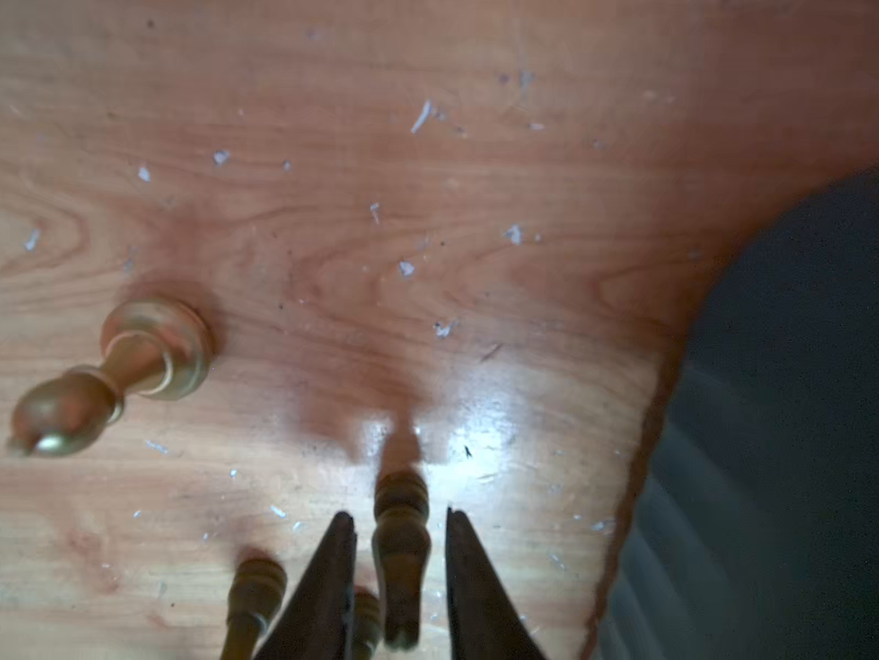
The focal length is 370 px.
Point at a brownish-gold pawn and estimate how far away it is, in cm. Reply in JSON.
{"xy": [400, 500], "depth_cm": 10.4}
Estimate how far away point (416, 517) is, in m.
0.100
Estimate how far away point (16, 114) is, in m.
0.080
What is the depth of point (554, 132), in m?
0.081
